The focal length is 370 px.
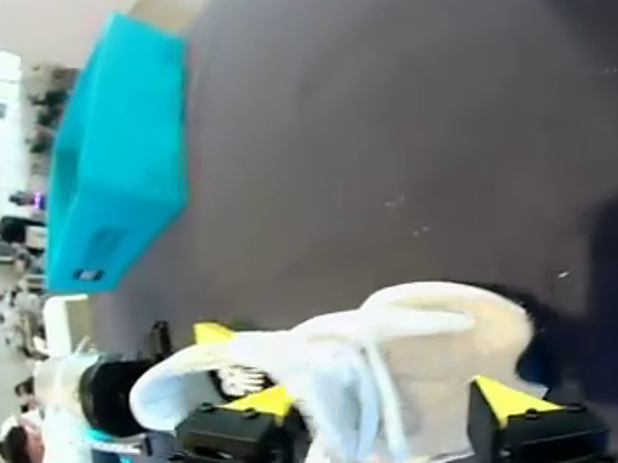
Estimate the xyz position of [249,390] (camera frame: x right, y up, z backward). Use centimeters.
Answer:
(-5.2, -12.5, -27.4)

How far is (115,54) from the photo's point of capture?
1.324ft

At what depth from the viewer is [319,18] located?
0.303 metres

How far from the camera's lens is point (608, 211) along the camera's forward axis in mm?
142

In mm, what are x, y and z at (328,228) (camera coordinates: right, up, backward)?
(14, 2, -270)

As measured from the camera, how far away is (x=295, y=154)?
0.301 meters

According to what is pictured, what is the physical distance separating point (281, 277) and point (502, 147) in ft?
0.643

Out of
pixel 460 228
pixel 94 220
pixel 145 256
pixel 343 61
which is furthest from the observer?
pixel 145 256

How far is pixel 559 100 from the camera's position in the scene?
16.2 centimetres

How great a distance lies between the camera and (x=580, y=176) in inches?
6.05

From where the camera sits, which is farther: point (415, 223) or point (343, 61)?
point (343, 61)

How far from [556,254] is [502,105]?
9.5 centimetres

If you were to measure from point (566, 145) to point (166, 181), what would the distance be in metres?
0.398

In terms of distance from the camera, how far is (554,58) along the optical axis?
0.164 m

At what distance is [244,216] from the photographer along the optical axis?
34.1 cm

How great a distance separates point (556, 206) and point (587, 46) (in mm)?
104

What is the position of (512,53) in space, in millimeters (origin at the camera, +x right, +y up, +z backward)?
(120, 114, -183)

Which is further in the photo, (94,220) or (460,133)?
(94,220)

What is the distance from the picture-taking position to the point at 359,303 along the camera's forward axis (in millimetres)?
245

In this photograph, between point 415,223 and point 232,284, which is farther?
point 232,284

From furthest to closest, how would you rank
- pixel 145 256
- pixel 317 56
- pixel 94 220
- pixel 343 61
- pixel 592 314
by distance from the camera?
pixel 145 256 → pixel 94 220 → pixel 317 56 → pixel 343 61 → pixel 592 314

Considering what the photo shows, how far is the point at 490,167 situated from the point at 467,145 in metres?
0.021

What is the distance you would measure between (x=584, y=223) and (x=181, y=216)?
409 mm
